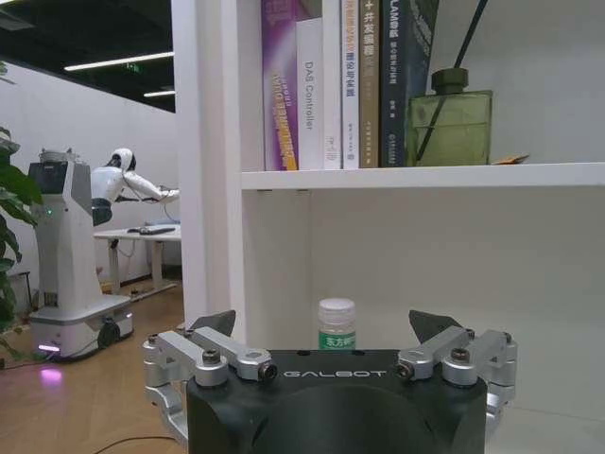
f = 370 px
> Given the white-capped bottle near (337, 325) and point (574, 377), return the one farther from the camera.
Point (574, 377) sits farther back.
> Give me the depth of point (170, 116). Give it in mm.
I'd estimate 4741mm.
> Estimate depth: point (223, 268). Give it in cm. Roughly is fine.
It's about 69cm away.
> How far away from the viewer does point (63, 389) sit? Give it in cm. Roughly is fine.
About 202cm.
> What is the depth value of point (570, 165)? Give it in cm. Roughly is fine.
About 29cm from the camera.
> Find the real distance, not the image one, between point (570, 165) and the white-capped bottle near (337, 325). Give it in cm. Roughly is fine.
About 26cm apart.
